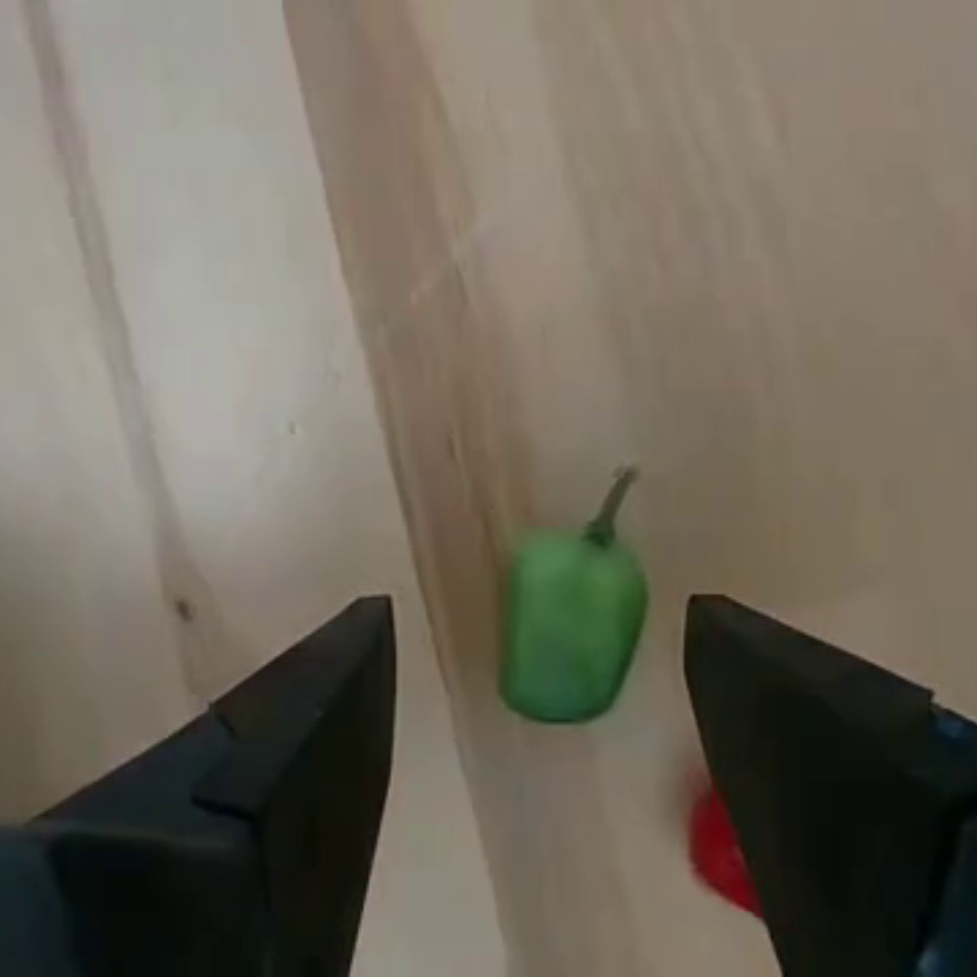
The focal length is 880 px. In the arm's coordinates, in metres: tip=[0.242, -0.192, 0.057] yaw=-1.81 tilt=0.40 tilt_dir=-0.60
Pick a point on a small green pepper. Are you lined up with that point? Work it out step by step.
Small green pepper: at (571, 622)
Spot straight below the gripper: (473, 609)
Error right in the picture ≈ 0.014 m
Error up in the picture ≈ -0.001 m
Picture right, in the arm's axes = (cos(yaw), sin(yaw)) = (cos(-1.81), sin(-1.81)) = (-0.237, -0.972)
Picture up, in the arm's axes = (-sin(yaw), cos(yaw)) = (0.972, -0.237)
Move = error right · picture right + error up · picture up = 0.014 · (-0.237, -0.972) + (-0.001) · (0.972, -0.237) = (-0.004, -0.013) m
Goal = tip + move = (0.242, -0.192) + (-0.004, -0.013) = (0.238, -0.205) m
Length of the move = √((-0.004)² + (-0.013)²) = 0.014 m
Lined up (within 0.02 m)? 0.014 < 0.02, so yes
